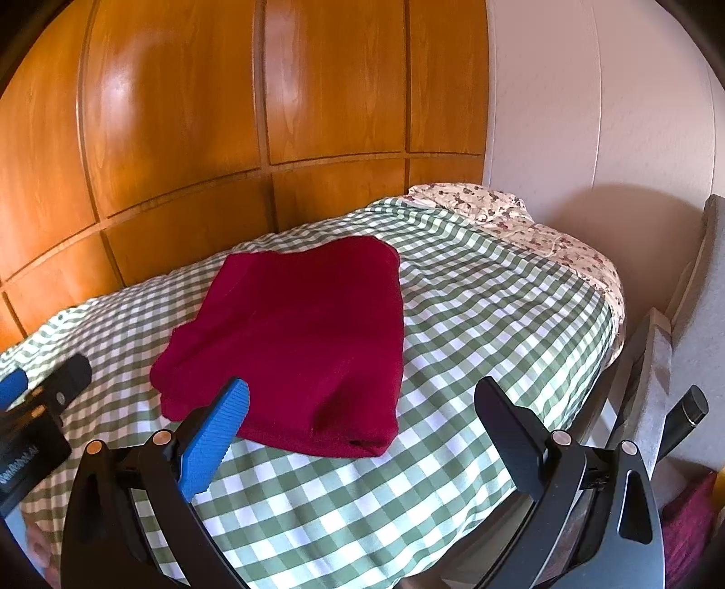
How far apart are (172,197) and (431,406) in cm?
57.9

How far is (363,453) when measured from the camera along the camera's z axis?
176 millimetres

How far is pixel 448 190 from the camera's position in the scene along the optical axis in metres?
0.725

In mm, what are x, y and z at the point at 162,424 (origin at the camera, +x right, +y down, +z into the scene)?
(-180, 106, 184)

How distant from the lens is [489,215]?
2.150ft

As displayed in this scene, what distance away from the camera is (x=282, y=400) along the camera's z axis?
0.182 meters

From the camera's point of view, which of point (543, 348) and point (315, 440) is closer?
point (315, 440)

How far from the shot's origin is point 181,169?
1.379 feet

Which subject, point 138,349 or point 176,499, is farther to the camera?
point 138,349

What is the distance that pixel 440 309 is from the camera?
330 millimetres

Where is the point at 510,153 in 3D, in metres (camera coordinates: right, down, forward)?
(0.514, -0.534, 0.796)

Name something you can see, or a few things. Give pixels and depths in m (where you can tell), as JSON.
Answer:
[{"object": "pale wall", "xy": [589, 113]}, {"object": "floral sheet", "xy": [535, 227], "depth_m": 0.636}]

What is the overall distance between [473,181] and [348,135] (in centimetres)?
55.8

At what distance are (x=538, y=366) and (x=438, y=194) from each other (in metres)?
0.586

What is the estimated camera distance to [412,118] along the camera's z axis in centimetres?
64.7

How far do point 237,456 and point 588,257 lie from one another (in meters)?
0.728

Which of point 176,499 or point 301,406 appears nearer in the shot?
point 176,499

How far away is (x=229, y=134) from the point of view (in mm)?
435
